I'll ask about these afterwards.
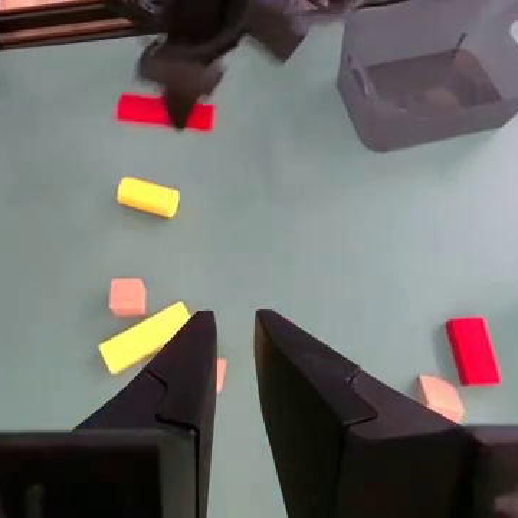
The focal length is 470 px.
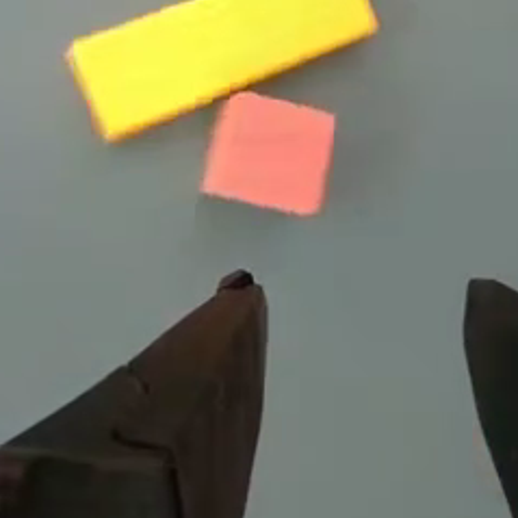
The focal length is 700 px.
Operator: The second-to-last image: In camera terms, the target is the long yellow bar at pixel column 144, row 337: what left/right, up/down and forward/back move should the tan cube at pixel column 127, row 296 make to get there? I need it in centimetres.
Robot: 1.7 cm right; 3.7 cm down; 0.7 cm back
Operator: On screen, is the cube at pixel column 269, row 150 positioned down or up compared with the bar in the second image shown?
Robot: Down
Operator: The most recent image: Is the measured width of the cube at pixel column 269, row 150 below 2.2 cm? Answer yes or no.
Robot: No
